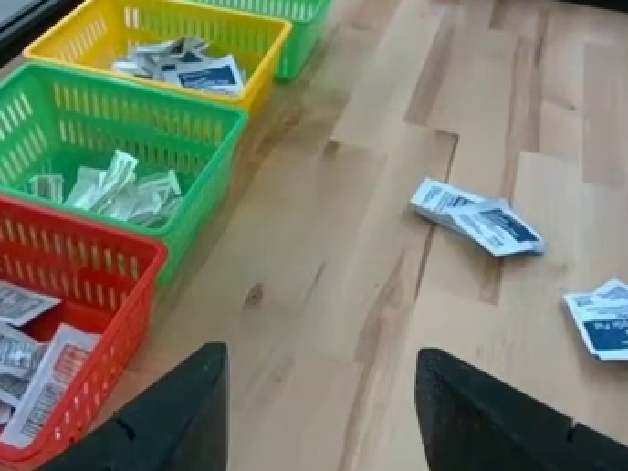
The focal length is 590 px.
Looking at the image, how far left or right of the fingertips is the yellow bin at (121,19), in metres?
0.132 metres left

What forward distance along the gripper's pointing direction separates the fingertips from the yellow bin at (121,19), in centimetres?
40.7 centimetres

